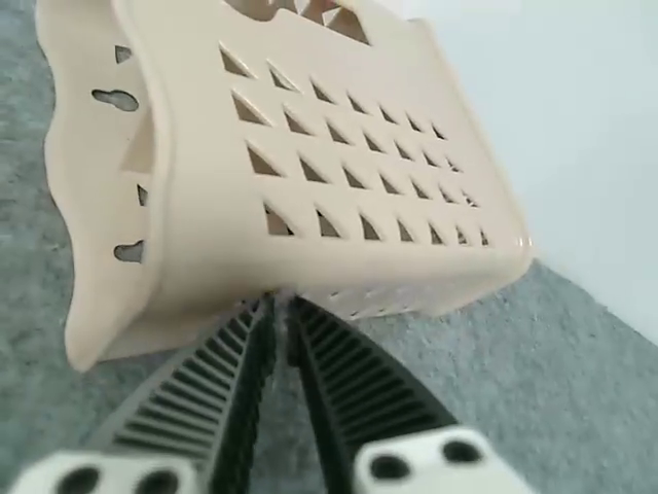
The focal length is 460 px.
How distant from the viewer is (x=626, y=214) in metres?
0.303

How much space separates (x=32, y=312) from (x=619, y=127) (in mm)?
301

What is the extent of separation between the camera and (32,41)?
18.4cm

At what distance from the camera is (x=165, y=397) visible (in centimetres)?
8.9

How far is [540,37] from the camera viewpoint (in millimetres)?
259

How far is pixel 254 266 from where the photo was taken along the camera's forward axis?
0.124m

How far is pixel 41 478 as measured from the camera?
68mm

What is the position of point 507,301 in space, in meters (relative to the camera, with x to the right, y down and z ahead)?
(0.102, 0.029, 0.263)

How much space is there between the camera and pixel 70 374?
0.145 m

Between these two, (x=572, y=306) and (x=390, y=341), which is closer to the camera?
(x=390, y=341)

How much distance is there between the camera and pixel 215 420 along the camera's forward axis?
0.086 metres

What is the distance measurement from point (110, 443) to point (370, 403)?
4.6 centimetres

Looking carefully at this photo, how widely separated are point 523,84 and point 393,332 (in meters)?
0.171

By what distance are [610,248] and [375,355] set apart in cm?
28.7

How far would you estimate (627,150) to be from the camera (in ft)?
0.901

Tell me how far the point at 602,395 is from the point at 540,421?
6.9 cm

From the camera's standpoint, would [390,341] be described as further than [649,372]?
No

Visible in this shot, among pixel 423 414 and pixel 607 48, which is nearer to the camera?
pixel 423 414

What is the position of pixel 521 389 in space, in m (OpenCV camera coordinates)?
(0.098, 0.070, 0.234)

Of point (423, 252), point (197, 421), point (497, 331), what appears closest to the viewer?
point (197, 421)

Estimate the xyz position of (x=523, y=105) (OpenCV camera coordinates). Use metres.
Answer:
(0.118, -0.085, 0.278)

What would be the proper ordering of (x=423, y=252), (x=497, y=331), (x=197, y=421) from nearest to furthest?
1. (x=197, y=421)
2. (x=423, y=252)
3. (x=497, y=331)
